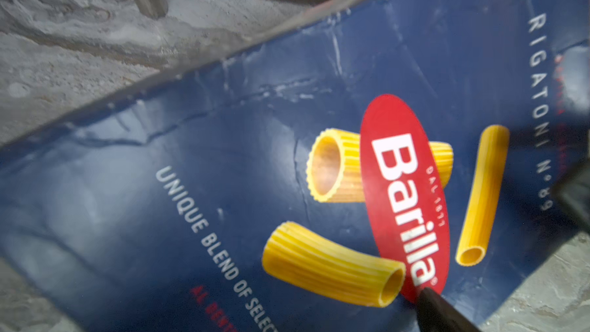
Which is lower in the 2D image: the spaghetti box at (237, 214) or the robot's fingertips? The robot's fingertips are lower in the 2D image.
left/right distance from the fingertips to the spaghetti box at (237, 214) My estimate is 1.9 centimeters left.
